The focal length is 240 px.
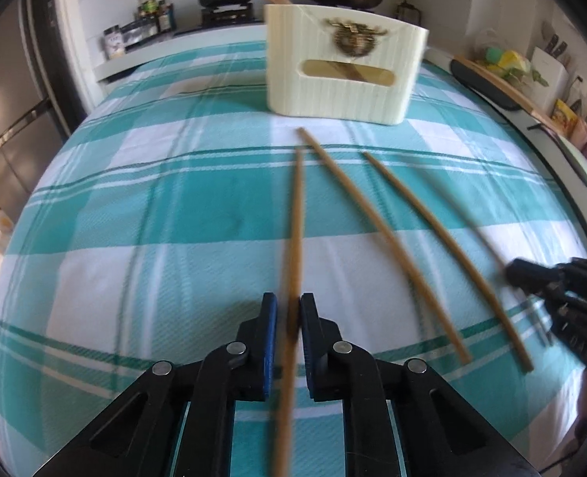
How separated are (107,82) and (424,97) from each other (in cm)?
82.9

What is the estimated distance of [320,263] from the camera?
0.142 meters

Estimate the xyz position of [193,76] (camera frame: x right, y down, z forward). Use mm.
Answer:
(-175, -289, 335)

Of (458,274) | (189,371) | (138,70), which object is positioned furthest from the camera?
(138,70)

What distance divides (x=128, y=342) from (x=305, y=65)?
0.263m

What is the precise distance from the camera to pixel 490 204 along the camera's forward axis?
0.599 ft

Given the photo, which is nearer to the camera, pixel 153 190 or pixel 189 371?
pixel 189 371

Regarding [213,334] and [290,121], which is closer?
[213,334]

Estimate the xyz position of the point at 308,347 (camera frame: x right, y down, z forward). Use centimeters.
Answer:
(0.6, 3.8, 7.9)

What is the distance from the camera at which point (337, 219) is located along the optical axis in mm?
161

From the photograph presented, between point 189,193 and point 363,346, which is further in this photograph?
point 189,193

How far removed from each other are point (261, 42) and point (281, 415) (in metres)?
0.709

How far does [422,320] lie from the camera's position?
0.122 metres

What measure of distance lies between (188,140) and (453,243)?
25.1 cm

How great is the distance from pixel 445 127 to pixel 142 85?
53.8cm

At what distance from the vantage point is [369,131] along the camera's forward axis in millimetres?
230

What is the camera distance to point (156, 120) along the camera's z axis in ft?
0.790

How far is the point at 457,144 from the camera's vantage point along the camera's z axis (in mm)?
238

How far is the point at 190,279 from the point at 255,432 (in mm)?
92

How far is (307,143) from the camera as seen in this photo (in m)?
0.209

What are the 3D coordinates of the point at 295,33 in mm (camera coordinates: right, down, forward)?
(3, -183, 160)

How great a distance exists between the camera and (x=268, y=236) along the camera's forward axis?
15.1 centimetres

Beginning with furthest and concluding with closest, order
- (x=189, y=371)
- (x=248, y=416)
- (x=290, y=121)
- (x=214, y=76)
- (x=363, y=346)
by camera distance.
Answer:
1. (x=214, y=76)
2. (x=290, y=121)
3. (x=363, y=346)
4. (x=248, y=416)
5. (x=189, y=371)
